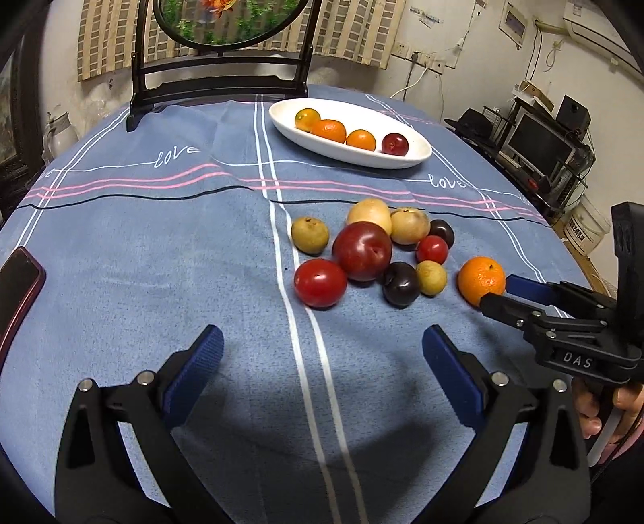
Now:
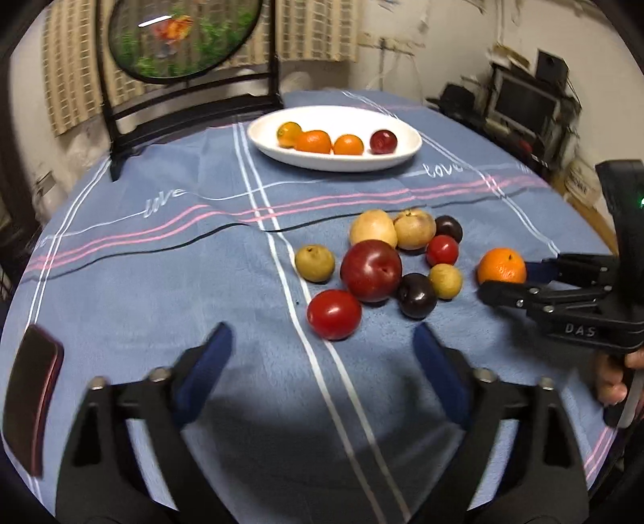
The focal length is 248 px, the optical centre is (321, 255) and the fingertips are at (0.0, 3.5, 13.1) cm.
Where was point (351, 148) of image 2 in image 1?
[364, 143]
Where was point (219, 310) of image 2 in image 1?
[210, 261]
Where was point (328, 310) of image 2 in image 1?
[315, 276]
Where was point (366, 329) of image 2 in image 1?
[347, 305]
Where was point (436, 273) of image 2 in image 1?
[424, 267]
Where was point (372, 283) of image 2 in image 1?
[361, 260]
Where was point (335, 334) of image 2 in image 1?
[318, 302]
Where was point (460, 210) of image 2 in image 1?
[455, 221]
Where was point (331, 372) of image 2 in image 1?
[307, 336]
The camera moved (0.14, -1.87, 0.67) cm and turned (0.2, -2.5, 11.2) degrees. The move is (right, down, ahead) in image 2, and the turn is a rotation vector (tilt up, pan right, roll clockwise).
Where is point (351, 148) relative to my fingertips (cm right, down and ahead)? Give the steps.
Same point in image 1: (364, 143)
Lens distortion: too large to triangulate
Depth ≈ 26.7 cm
Right of the camera ≈ 3.4 cm
Down from the camera ≈ -12.5 cm
Offset = (right, down, depth) - fingertips = (3.4, -12.5, 26.7) - (0.0, 3.5, 13.1) = (3.4, -16.0, 13.6) cm
Would closing now pinch that exact spot? no
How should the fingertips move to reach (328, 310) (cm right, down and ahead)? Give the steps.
Same point in image 1: (315, 276)
Lens distortion: small
With the camera's turn undone = (315, 276) rotated by (-0.2, 2.5, -11.2) degrees = (330, 277)
Disparity in y = 277 - 310 = -33 px
Pixels from centre = 277 - 255 = 22 px
Depth = (focal length · move down - pixels from centre · move ahead) / disparity = (248 · (-1.87) - 22 · 0.67) / (-33) = (-463.76 - 14.74) / (-33) = -478.5 / (-33) = 14.5 cm
Right of the camera = (x - centre x) · depth / focal length = (328 - 321) · 14.5 / 248 = 0.4 cm
Down from the camera = (y - centre y) · depth / focal length = (310 - 255) · 14.5 / 248 = 3.2 cm
Offset = (right, down, depth) - fingertips = (0.4, 3.2, 14.5) - (0.0, 3.5, 13.1) = (0.4, -0.3, 1.4) cm
Would closing now pinch that exact spot? maybe
